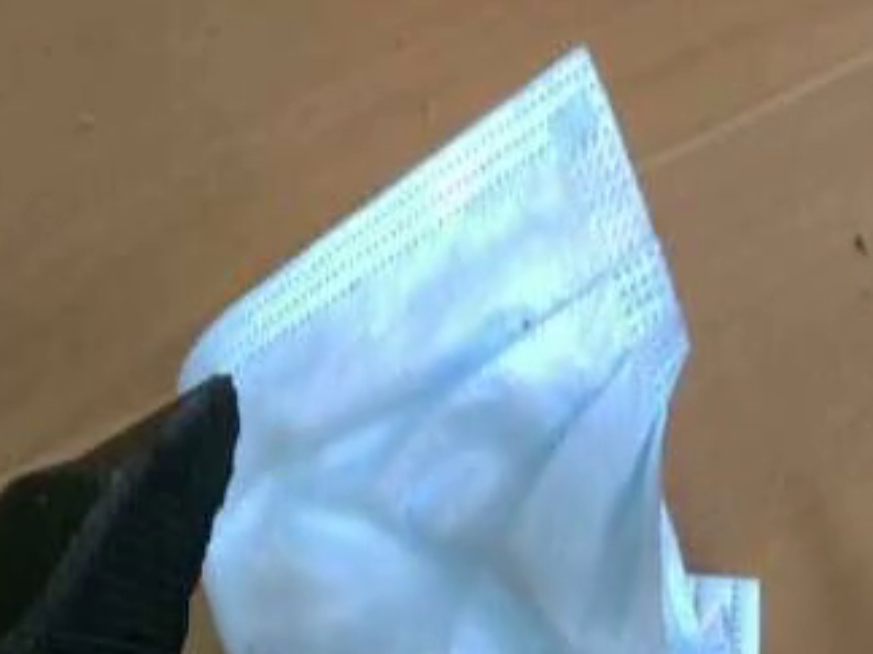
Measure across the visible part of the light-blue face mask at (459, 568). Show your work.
True size ≈ 8.5 cm
Opposite edges: (223, 635), (664, 511)
Size in pixels = √((664 − 223)² + (635 − 511)²) = 458 px
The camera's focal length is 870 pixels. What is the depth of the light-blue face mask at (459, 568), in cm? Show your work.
Depth = focal length × true size ÷ size in pixels = 870 × 8.5 ÷ 458 = 16.1 cm
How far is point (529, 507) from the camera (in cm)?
16.9
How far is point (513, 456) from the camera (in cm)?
16.8
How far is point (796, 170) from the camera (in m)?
0.25
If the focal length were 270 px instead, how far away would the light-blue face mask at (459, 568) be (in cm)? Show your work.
Depth = focal length × true size ÷ size in pixels = 270 × 8.5 ÷ 458 = 5.0 cm
